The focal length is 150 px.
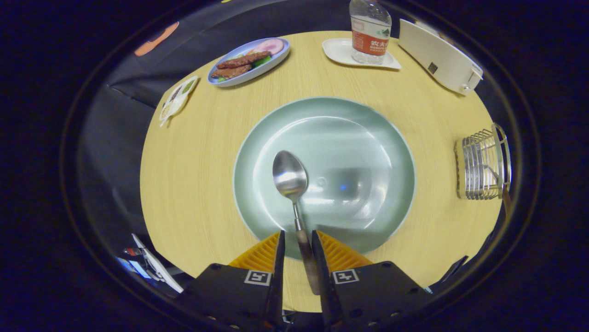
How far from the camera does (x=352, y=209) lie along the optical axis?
0.147 metres

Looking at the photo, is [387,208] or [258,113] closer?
[387,208]

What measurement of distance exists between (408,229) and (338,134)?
0.162 meters

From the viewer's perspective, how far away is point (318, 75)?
19.6 centimetres

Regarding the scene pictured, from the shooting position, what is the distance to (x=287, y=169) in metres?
0.162

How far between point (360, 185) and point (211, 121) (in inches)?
10.43

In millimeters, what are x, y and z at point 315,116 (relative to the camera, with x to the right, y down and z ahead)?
(20, -71, 168)

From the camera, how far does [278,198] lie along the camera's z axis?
0.543ft

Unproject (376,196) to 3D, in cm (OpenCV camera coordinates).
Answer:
(8.4, 3.5, 14.2)

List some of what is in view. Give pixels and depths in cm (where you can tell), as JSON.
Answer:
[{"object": "wire cutlery holder", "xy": [483, 168]}, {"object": "green plate", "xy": [382, 139], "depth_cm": 14.7}, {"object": "spoon", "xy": [291, 177], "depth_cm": 16.0}, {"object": "worktop", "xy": [193, 166], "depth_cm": 21.4}]

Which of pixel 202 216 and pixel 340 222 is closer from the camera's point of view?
pixel 340 222

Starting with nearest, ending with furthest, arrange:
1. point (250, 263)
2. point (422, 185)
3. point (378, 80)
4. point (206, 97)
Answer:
1. point (250, 263)
2. point (422, 185)
3. point (378, 80)
4. point (206, 97)

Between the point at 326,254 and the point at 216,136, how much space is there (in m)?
0.241

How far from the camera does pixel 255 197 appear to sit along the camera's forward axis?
0.166 metres

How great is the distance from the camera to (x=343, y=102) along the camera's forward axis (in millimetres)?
148

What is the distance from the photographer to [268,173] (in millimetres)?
172

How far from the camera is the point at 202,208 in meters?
0.197

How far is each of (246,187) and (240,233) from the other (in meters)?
0.082
